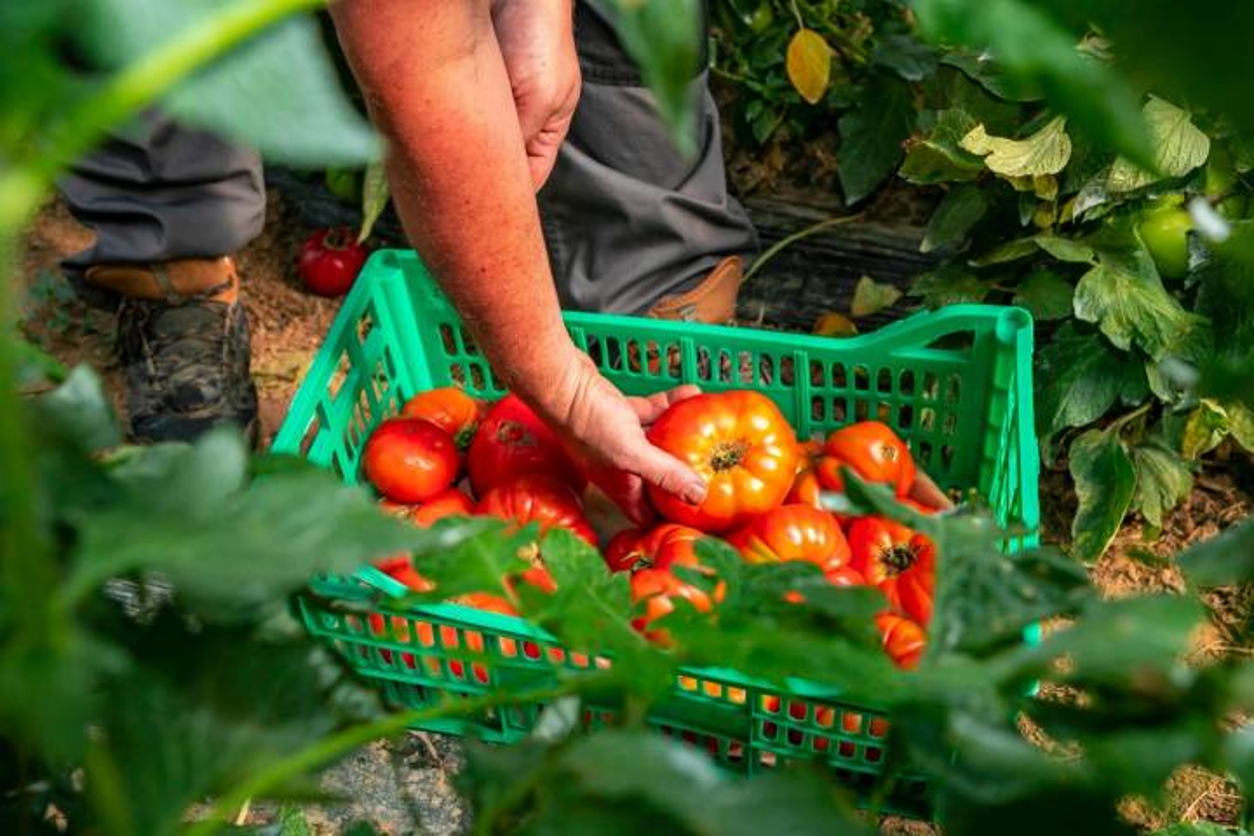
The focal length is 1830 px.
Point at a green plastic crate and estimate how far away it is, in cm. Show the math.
Location: (807, 382)
Opposite edges: (279, 450), (1037, 460)
Span in the image = √((1037 − 279)² + (460 − 450)²) = 758 px
Physical span ≈ 54.8 cm
Distance from the camera = focal length × physical span ÷ span in the image = 1830 × 54.8 ÷ 758 = 132.3 cm
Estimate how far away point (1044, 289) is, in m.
1.353
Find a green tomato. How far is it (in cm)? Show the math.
Location: (1167, 239)
Opposite edges: (1160, 206), (1174, 277)
Span in the image = √((1174 − 1160)² + (277 − 206)²) = 72 px
Physical span ≈ 5.2 cm
Distance from the camera = focal length × physical span ÷ span in the image = 1830 × 5.2 ÷ 72 = 132.2 cm
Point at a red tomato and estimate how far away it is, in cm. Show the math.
Location: (727, 457)
Opposite edges: (701, 528), (751, 392)
Span in the image = √((751 − 701)² + (528 − 392)²) = 145 px
Physical span ≈ 10.2 cm
Distance from the camera = focal length × physical span ÷ span in the image = 1830 × 10.2 ÷ 145 = 128.7 cm
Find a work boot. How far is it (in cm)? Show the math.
Location: (182, 347)
Opposite edges: (157, 265), (206, 431)
Span in the image = √((206 − 157)² + (431 − 265)²) = 173 px
Physical span ≈ 14.3 cm
Distance from the camera = focal length × physical span ÷ span in the image = 1830 × 14.3 ÷ 173 = 151.3 cm
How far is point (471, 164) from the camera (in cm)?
105.8
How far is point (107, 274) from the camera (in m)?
1.533
